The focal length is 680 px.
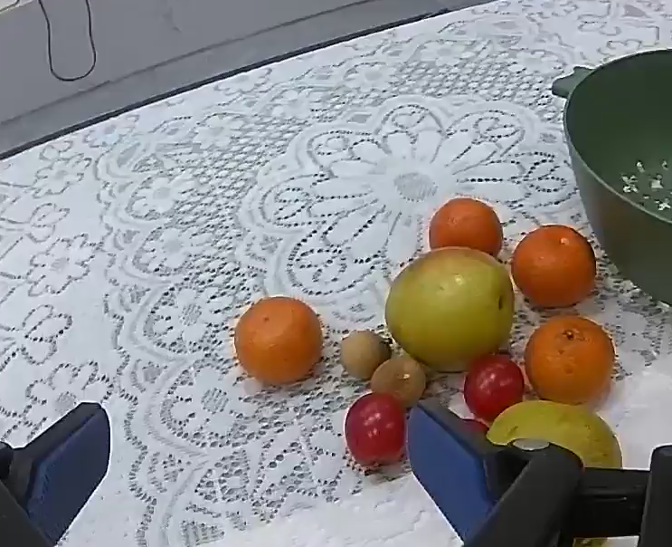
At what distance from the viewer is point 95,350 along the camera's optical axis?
409mm

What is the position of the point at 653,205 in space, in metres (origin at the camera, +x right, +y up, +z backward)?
(0.213, 0.043, -0.414)

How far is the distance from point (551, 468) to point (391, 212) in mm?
370

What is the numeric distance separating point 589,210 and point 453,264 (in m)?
0.09

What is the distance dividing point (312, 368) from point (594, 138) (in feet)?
0.73

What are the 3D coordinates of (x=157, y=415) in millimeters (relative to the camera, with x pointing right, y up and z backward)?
(-98, -80, -363)

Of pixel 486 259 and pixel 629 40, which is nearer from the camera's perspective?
pixel 486 259

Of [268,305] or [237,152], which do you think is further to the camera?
[237,152]

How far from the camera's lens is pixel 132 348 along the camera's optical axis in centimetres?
40.5

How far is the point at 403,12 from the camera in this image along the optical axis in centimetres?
171.7

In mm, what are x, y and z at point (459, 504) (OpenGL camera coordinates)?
(22, -39, -110)

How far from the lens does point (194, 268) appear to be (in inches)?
17.59

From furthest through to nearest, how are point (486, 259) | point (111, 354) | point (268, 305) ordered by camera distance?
point (111, 354), point (268, 305), point (486, 259)

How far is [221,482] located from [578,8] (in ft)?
1.94

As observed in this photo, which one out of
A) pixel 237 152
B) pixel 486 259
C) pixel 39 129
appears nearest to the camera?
pixel 486 259

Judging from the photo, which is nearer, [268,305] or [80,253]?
[268,305]

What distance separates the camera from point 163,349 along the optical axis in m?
0.40

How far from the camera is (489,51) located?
0.60 metres

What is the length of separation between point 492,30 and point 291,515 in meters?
0.52

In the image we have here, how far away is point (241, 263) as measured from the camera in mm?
444

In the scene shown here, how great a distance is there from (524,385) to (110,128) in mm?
486

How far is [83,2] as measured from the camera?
5.164 ft

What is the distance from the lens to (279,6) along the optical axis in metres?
1.74
